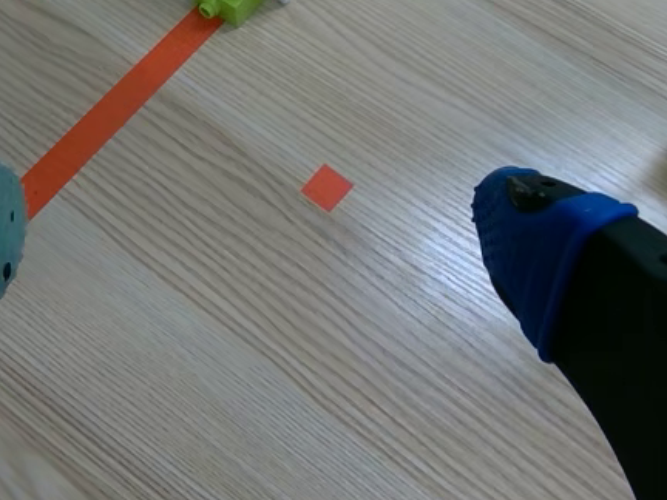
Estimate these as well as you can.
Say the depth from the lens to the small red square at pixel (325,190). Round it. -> about 13 in
